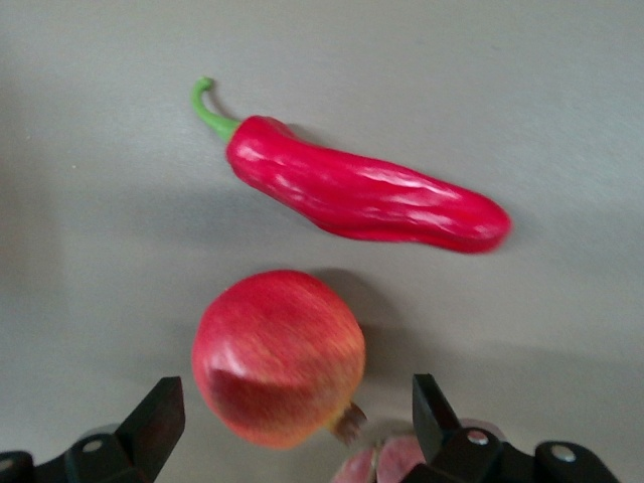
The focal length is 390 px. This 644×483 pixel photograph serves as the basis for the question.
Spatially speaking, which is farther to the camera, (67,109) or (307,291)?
(67,109)

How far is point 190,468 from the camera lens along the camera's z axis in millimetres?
257

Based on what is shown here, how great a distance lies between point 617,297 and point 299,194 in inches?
6.09

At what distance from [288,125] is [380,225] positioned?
79mm

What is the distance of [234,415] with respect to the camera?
0.528ft

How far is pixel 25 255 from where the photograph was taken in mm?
272

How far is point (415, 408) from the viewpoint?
146 mm

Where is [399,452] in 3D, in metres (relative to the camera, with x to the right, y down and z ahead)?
(0.037, 0.101, 0.187)

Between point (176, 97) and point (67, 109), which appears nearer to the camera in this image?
point (176, 97)

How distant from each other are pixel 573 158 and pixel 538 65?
45 mm

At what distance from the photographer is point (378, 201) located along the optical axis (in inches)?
6.71

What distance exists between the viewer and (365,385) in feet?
0.710

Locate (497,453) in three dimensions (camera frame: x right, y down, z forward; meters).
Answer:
(0.044, 0.054, 0.099)

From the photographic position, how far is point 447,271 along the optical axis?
0.198 meters

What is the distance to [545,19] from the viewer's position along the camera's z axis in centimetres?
17.3

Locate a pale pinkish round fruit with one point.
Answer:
(387, 458)

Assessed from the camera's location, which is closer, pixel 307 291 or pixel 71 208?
pixel 307 291

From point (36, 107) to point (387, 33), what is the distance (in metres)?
0.229
